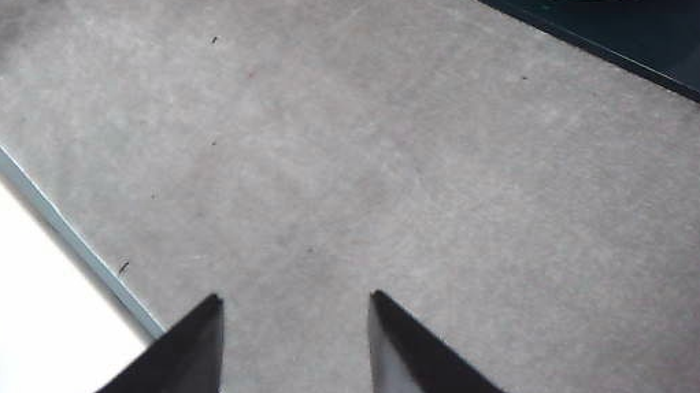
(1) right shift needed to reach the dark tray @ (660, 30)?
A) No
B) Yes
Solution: B) Yes
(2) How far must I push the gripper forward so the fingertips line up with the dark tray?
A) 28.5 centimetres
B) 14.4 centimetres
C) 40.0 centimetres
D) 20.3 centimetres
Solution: D) 20.3 centimetres
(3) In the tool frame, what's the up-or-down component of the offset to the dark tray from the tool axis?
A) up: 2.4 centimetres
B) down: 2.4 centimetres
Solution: A) up: 2.4 centimetres
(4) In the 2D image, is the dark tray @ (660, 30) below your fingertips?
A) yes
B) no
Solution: B) no
